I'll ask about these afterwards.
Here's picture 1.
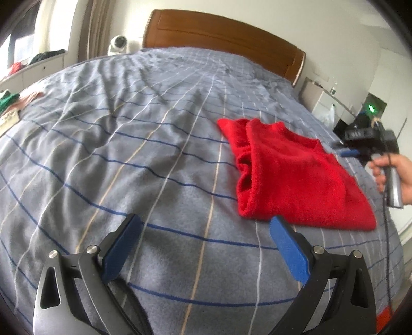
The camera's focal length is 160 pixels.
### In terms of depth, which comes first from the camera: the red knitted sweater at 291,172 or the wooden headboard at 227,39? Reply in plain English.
Closer: the red knitted sweater

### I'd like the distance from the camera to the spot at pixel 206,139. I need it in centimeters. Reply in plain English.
Roughly 22 centimeters from the viewpoint.

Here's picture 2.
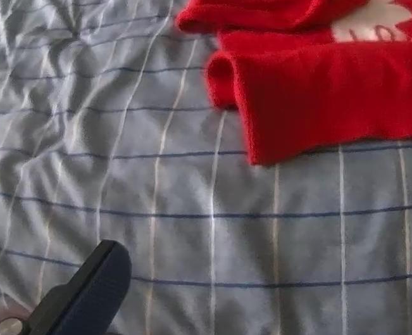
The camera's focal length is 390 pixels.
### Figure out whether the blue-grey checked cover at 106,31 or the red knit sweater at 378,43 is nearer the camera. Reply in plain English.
The red knit sweater is in front.

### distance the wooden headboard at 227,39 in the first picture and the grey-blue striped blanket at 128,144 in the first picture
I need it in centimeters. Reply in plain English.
I'd say 170 centimeters.

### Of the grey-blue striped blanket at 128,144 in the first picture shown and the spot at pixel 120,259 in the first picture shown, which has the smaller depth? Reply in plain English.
The spot at pixel 120,259 in the first picture shown.

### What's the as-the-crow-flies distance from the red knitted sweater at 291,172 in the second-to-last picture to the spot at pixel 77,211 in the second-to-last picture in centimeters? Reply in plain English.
About 22 centimeters, straight-line.

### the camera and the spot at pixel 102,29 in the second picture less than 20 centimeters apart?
nope

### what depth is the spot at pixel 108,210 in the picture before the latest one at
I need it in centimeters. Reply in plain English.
It's 11 centimeters away.

